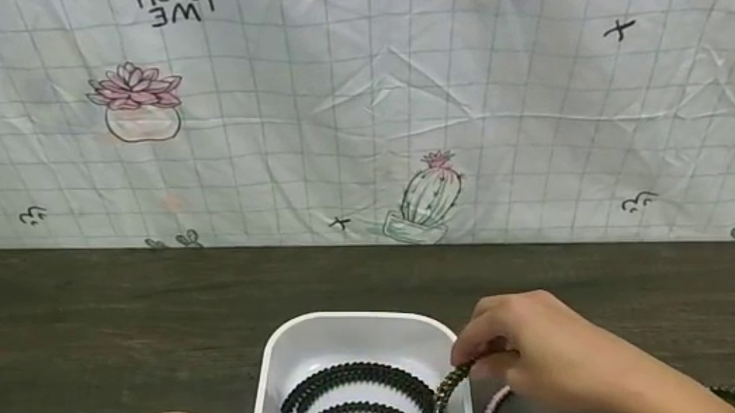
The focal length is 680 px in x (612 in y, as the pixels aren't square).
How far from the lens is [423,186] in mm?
678

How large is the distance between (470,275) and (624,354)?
0.30 metres

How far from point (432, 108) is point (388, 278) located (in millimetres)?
187

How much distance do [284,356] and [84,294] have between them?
0.25m

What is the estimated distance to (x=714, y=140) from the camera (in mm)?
650

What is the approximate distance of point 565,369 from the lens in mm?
388

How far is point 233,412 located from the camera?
1.830 ft

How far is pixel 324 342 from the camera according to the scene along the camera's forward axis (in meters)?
0.57

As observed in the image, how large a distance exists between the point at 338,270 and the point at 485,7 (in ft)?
1.00

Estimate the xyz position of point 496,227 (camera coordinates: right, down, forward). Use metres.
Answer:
(0.135, 0.025, 0.717)

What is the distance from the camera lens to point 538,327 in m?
0.41

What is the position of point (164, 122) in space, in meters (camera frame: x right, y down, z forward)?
(-0.183, -0.083, 0.615)

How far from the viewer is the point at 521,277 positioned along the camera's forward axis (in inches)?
26.99

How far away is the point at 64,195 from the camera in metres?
0.67

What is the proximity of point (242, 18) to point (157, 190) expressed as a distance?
0.718 feet

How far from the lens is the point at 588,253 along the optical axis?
727mm

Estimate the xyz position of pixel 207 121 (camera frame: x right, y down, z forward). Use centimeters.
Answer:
(-14.5, -8.5, 62.0)
